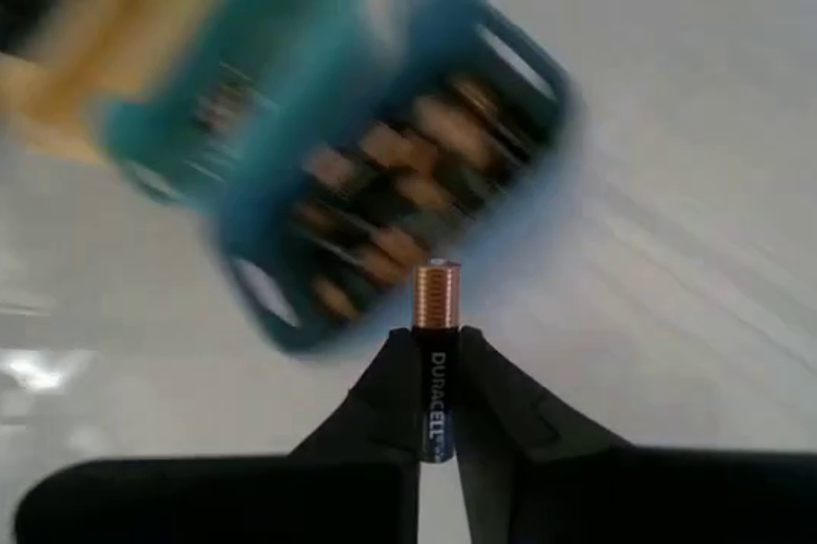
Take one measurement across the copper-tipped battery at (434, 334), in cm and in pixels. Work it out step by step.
True size ≈ 4.0 cm
Edge pixels: (432, 461), (436, 259)
Apparent size = √((436 − 432)² + (461 − 259)²) = 202 px
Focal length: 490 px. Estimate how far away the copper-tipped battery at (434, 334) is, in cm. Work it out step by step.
Depth = focal length × true size ÷ apparent size = 490 × 4.0 ÷ 202 = 9.7 cm
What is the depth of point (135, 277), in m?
0.326
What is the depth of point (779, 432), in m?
0.186
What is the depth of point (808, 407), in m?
0.184
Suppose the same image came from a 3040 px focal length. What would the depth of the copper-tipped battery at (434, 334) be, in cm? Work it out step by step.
Depth = focal length × true size ÷ apparent size = 3040 × 4.0 ÷ 202 = 60.2 cm
